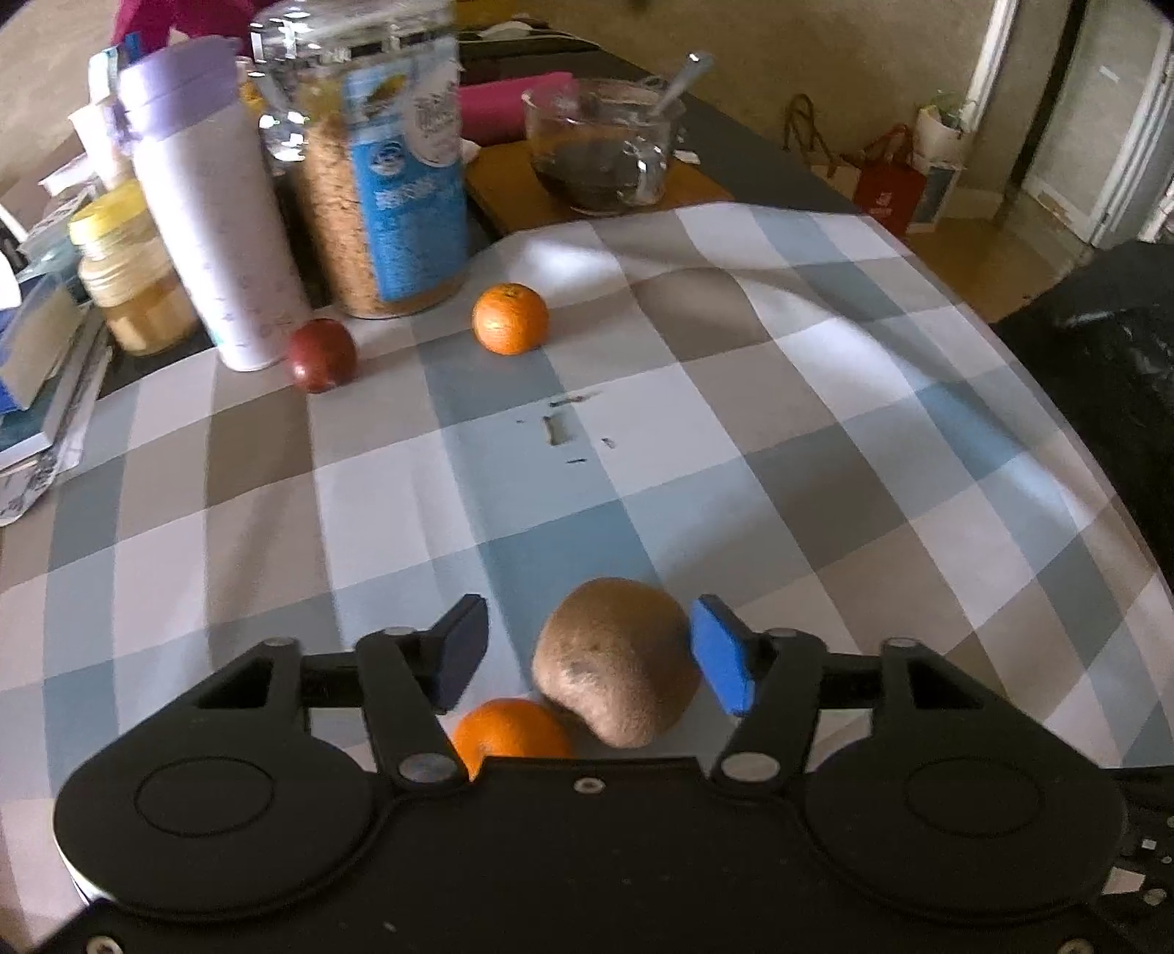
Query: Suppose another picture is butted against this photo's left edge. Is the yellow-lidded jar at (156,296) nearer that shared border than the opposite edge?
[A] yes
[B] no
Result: [A] yes
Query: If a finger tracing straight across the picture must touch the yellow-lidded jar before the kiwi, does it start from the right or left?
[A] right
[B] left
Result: [B] left
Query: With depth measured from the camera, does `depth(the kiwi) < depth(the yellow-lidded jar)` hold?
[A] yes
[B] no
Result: [A] yes
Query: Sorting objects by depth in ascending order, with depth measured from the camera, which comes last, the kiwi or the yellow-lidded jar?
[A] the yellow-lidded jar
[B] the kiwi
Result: [A] the yellow-lidded jar
